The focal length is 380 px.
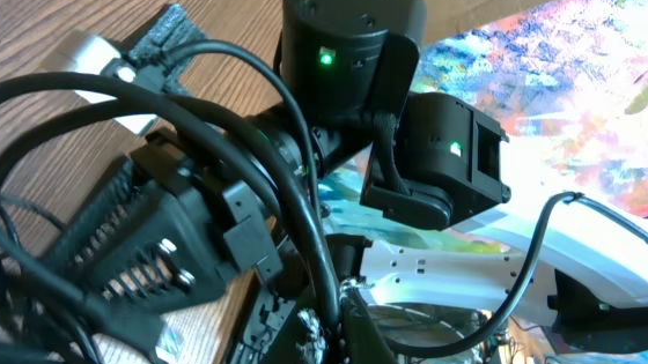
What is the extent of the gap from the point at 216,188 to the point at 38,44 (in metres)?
0.33

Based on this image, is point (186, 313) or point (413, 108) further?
point (186, 313)

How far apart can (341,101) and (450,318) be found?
33.3cm

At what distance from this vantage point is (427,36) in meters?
0.76

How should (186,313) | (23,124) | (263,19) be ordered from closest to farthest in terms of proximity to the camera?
(23,124), (186,313), (263,19)

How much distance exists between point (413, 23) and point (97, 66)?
0.429 ft

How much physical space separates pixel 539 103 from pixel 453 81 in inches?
7.53

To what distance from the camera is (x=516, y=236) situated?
0.24 metres

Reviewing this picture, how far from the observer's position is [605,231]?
0.26 m

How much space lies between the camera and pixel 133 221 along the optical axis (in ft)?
0.51

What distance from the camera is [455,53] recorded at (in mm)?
772

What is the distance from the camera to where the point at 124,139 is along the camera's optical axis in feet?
1.33

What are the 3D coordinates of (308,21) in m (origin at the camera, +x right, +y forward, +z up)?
(-0.007, 0.157, 0.068)

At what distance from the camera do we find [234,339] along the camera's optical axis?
1.560 feet

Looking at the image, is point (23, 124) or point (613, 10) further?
point (613, 10)

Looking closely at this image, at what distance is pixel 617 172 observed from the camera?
87.0cm

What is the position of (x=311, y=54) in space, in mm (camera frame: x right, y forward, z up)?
(-5, 167, 57)

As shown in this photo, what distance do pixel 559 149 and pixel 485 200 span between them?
0.81 meters

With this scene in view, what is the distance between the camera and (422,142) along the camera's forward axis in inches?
8.45

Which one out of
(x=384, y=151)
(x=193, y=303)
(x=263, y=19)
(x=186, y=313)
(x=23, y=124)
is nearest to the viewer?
(x=193, y=303)

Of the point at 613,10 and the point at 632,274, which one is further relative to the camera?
the point at 613,10

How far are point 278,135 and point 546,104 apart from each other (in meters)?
0.79

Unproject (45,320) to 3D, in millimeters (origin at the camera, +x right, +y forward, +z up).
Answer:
(-108, 149, -54)
